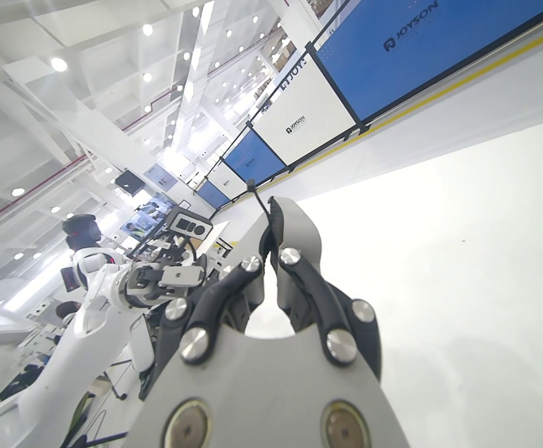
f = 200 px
which of point (x=122, y=286) and point (x=252, y=149) does the camera see from farther away
point (x=252, y=149)

Let me know the depth of point (x=337, y=39). Measure in metres.
1.81 m

Which object has the greater depth, point (x=110, y=79) or point (x=339, y=223)?
point (x=110, y=79)

Tell me the distance between point (x=460, y=293) and point (x=62, y=161). Measure in metres.
6.65 m

What is the direct line distance between point (x=122, y=286) and point (x=252, y=149) (metres)?
3.42 m

For this image, determine the depth of point (x=460, y=293). Measure in metres.
0.24 m

depth of point (x=62, y=161)
Measure in metres.
4.30 m

